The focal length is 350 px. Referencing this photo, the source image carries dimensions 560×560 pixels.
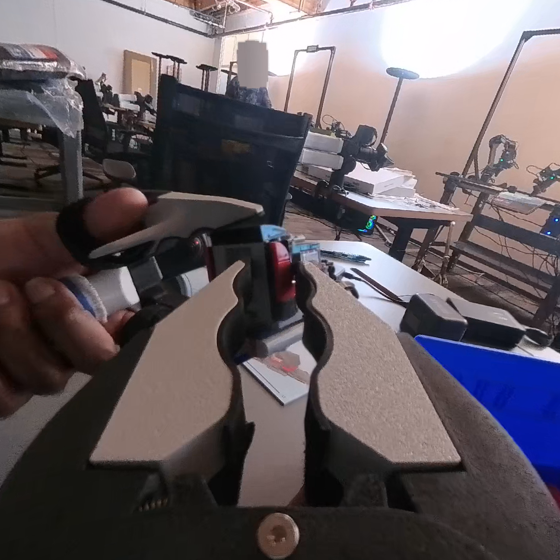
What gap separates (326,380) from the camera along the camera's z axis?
0.080 metres

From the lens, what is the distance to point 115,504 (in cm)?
5.5

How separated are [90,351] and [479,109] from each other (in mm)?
4718

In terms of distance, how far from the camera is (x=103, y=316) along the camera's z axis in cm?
18.8

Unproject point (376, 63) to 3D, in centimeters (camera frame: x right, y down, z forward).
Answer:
(132.1, -292.8, 492.2)

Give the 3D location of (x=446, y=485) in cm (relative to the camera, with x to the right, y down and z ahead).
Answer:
(2.9, 3.6, 5.9)

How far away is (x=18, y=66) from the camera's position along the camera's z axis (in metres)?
1.333

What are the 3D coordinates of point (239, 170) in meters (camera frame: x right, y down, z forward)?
(-0.126, -0.332, 1.101)

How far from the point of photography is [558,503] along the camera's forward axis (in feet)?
0.879

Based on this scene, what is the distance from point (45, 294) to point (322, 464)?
15.4 cm

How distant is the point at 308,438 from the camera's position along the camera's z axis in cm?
25.1

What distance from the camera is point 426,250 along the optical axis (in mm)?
3356

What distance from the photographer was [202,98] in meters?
0.940

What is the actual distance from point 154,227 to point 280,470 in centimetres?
19.8

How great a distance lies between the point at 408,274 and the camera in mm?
735
